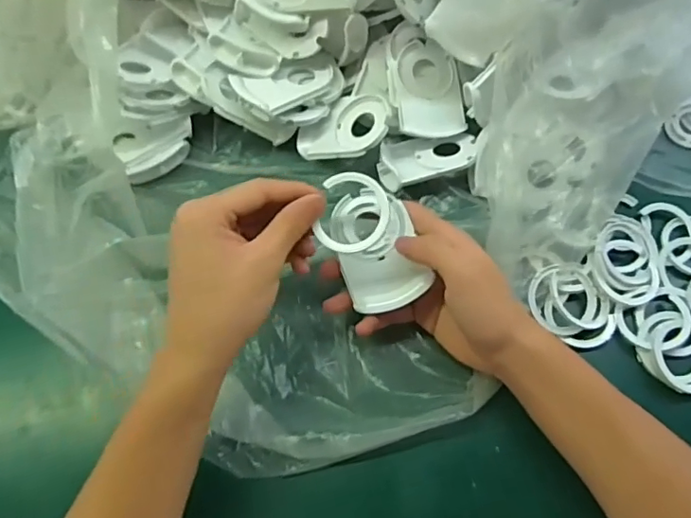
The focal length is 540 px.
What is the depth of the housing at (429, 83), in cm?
45.7
